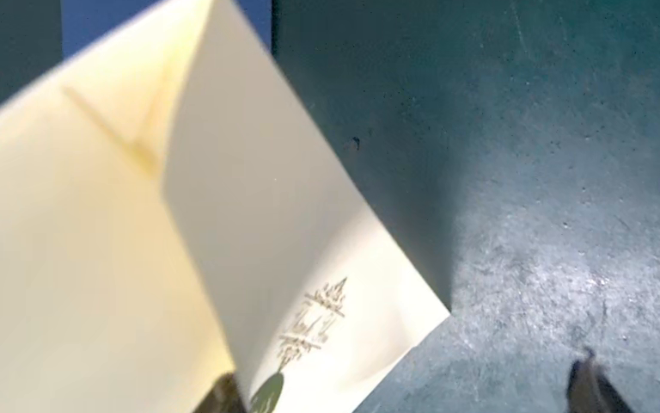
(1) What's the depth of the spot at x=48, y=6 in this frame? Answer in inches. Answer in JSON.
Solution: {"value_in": 11}
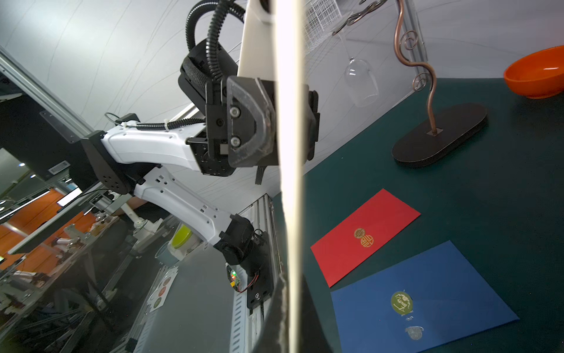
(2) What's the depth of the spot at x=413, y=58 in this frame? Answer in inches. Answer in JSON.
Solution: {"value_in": 26}
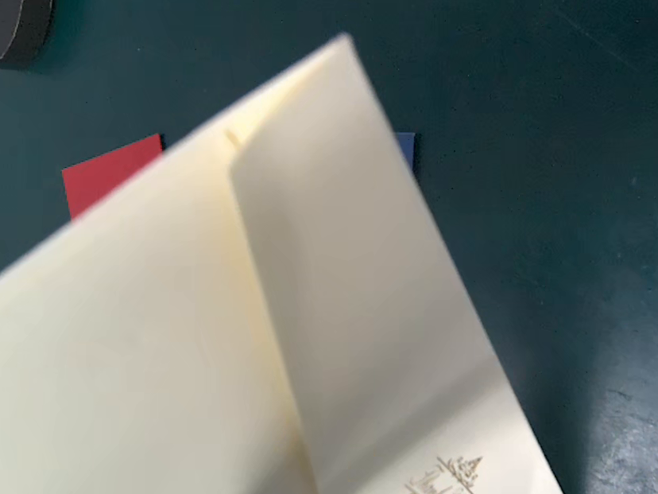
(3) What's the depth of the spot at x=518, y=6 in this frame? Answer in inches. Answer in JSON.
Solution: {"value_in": 8}
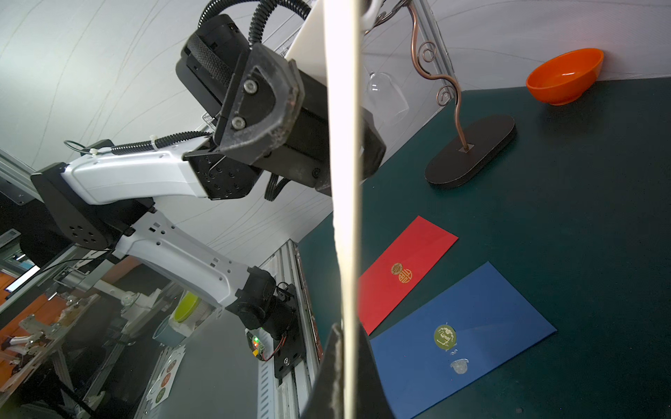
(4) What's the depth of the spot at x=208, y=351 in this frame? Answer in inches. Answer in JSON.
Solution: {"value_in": 25}
